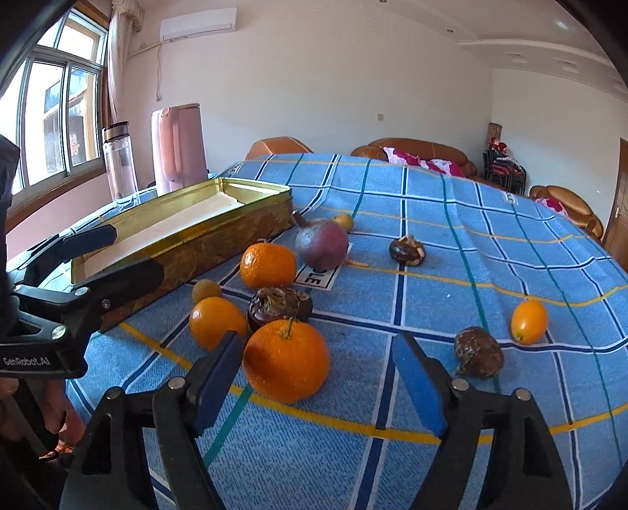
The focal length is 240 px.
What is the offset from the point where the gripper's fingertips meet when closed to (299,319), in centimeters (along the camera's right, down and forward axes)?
(-1.3, -0.4, 2.5)

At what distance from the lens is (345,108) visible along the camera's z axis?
7.538ft

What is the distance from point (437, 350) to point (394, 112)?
322.1cm

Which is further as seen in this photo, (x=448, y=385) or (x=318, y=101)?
(x=318, y=101)

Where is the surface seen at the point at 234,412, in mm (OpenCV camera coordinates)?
(-46, 79, 111)

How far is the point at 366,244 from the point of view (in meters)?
0.276

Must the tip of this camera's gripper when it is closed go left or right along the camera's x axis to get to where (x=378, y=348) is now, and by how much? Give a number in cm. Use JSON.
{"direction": "right", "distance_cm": 4.0}

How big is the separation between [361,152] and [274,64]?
1400 millimetres

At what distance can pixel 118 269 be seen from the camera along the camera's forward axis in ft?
0.277

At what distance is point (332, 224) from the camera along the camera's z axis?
214 millimetres

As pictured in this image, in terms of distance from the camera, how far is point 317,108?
2217 mm

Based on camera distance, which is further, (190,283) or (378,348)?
(190,283)

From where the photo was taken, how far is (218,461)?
8.5cm

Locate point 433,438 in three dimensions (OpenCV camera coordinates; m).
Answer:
(0.062, 0.090, 0.095)

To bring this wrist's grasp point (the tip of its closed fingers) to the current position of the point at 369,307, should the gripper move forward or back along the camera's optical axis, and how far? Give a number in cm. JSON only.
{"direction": "forward", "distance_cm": 5.7}

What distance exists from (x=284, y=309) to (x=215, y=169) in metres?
2.593

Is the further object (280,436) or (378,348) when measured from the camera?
(378,348)

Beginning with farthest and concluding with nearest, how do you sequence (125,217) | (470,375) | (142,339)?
1. (125,217)
2. (142,339)
3. (470,375)

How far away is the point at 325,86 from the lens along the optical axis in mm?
2095

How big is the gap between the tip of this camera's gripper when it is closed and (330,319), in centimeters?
4.7

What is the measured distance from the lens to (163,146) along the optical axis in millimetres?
355

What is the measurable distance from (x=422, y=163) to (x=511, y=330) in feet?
8.765

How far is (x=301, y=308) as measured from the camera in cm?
15.7

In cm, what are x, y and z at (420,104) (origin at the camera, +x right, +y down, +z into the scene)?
(140.0, -223.4, 247.0)

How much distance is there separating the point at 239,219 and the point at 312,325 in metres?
0.143

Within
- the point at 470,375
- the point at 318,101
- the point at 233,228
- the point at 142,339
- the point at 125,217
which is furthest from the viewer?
the point at 318,101

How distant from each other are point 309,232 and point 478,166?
445.7 centimetres
